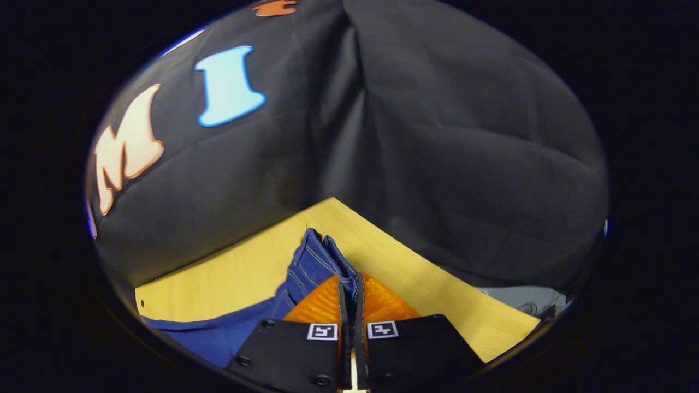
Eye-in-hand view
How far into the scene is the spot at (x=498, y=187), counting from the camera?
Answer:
Around 455 mm.
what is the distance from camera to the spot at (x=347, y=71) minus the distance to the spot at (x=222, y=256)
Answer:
Around 70 mm.
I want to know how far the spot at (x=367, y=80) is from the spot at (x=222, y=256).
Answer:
Around 950 mm.
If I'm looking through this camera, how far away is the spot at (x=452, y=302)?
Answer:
Around 238 mm.
